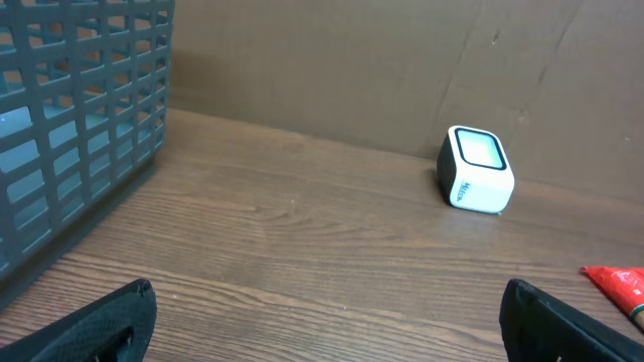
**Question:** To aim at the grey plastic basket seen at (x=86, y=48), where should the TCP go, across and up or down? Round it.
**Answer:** 17 cm to the left, 6 cm up

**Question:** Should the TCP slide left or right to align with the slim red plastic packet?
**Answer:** right

